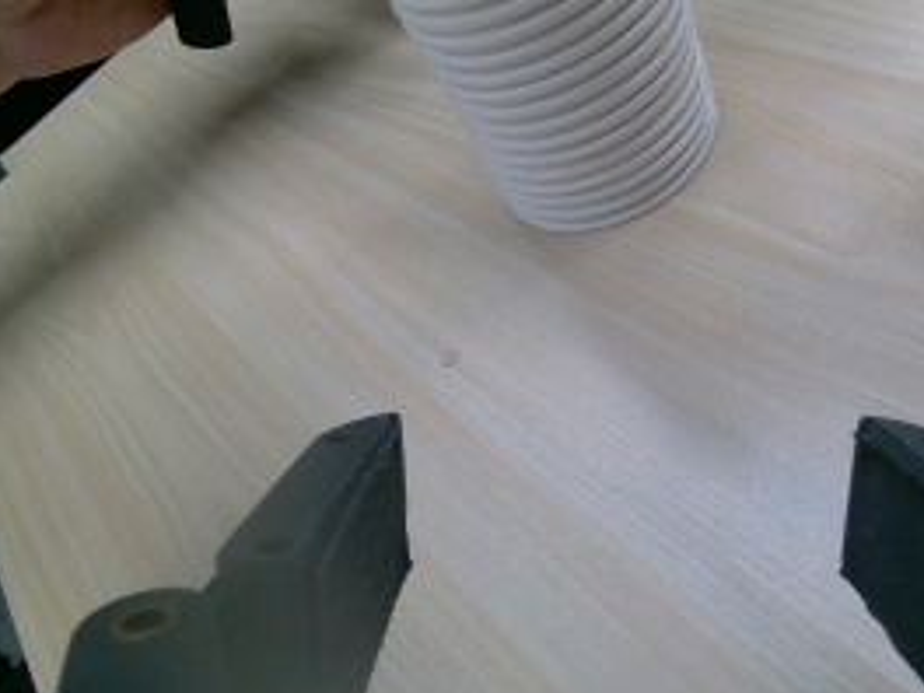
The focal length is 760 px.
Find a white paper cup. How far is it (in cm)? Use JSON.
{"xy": [572, 78], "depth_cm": 18.5}
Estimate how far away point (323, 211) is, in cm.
28.9
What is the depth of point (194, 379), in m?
0.266
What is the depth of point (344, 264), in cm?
26.7
